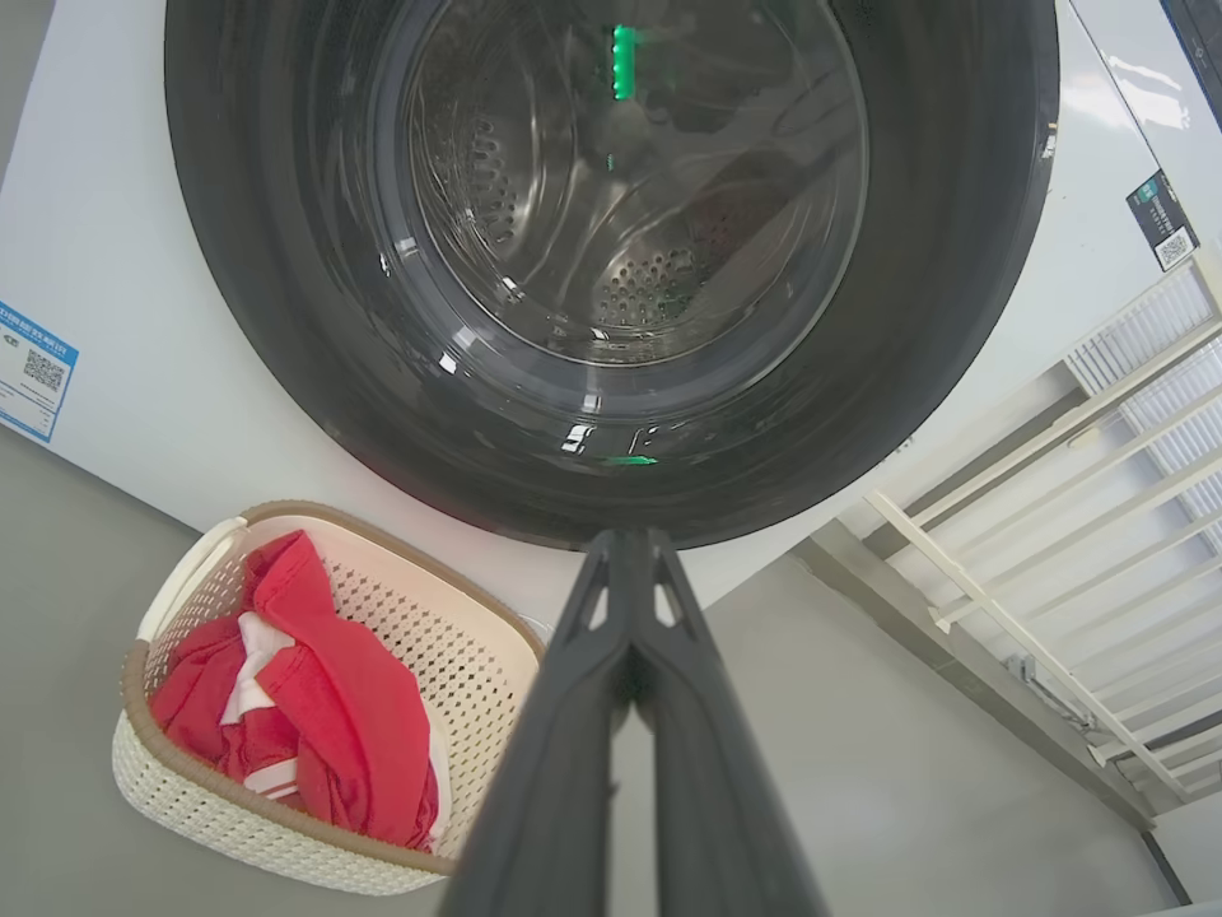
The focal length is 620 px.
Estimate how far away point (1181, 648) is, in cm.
175.5
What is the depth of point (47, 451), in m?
0.496
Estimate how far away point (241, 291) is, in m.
0.370
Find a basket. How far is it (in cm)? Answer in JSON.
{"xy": [461, 641], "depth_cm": 55.0}
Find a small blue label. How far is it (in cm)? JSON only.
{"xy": [21, 367], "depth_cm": 44.0}
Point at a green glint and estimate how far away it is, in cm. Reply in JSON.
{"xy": [625, 40], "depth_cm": 34.5}
